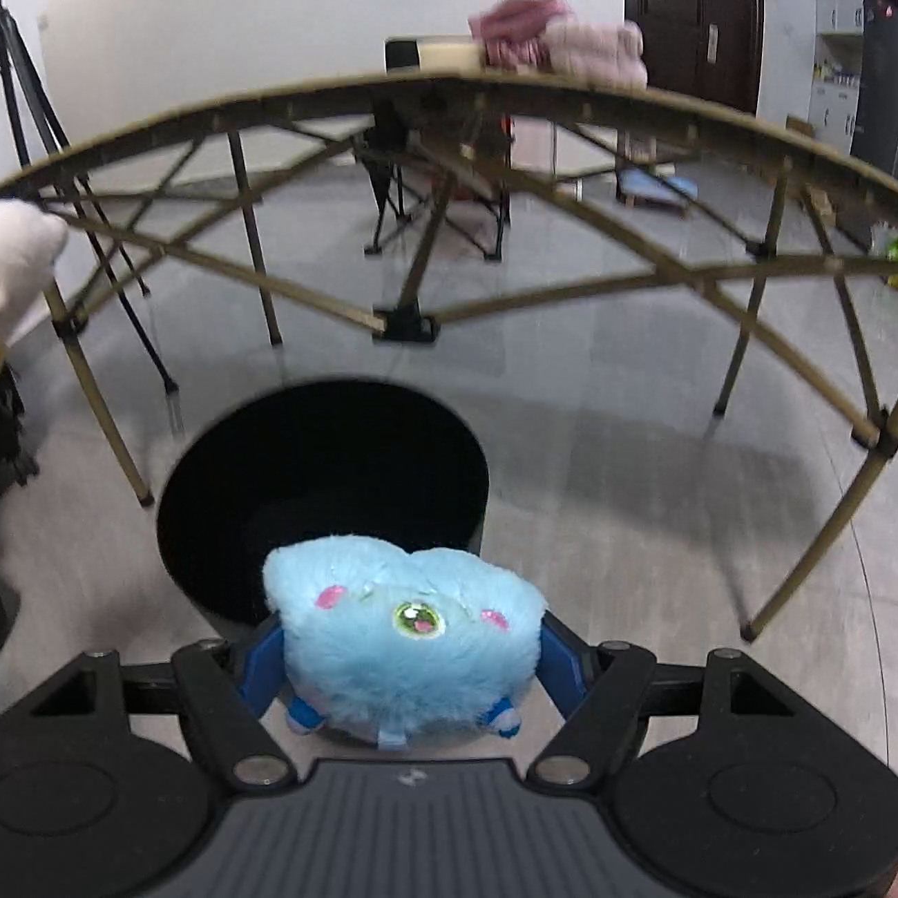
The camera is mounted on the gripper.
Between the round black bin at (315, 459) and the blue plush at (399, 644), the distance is 33cm.
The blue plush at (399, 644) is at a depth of 11cm.
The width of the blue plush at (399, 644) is 6cm.
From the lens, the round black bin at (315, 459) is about 43cm away.
